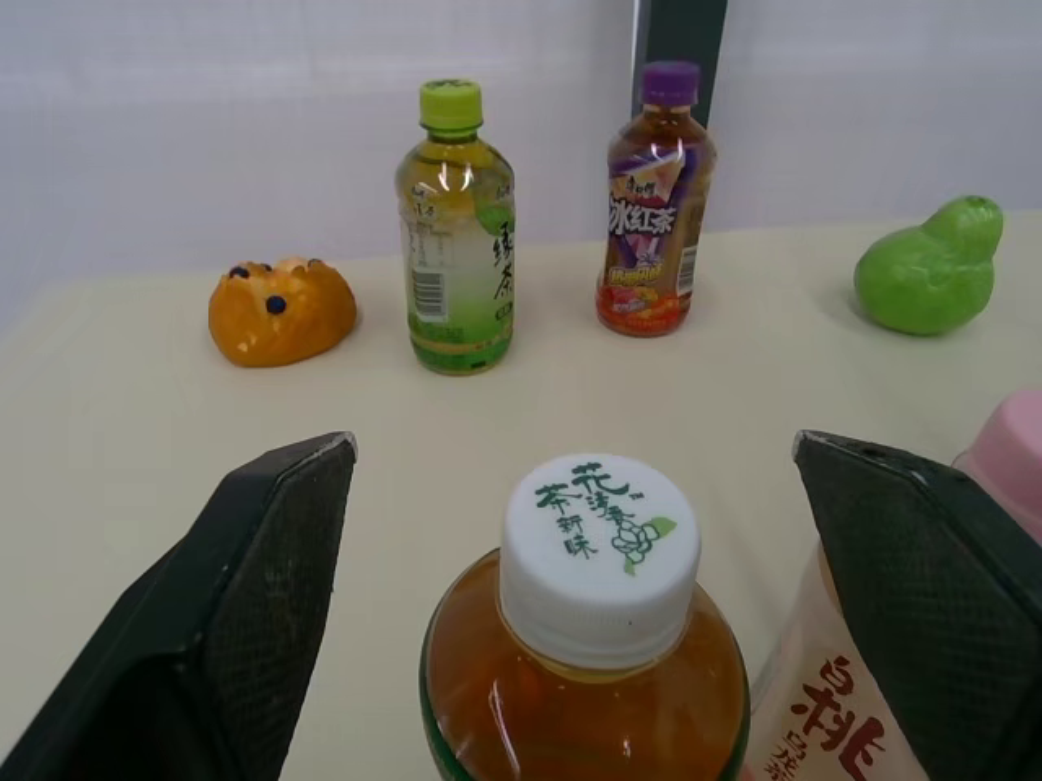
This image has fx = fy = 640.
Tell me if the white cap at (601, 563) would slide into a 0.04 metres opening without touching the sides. yes
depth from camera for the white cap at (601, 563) about 3.4 inches
